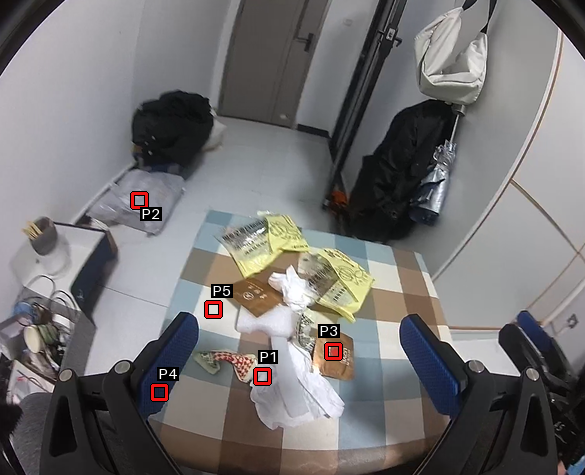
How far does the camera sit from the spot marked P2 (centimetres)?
80.4cm

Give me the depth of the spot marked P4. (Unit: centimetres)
6.1cm

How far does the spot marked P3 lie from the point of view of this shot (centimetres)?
25.7cm

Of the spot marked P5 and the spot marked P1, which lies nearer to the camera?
the spot marked P1

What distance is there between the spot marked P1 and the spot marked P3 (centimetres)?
8.9cm

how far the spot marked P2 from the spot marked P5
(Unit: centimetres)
77.4cm

